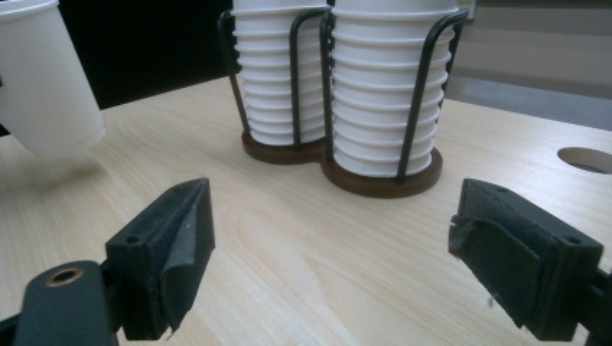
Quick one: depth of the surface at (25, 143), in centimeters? ~25.7 centimeters
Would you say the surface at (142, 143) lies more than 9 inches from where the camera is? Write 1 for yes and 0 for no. 1
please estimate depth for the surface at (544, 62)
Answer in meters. ~1.271 meters
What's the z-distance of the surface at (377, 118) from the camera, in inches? ~8.8 inches
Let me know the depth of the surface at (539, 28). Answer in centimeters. ~123.8 centimeters
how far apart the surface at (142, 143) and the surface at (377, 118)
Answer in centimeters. ~27.7 centimeters
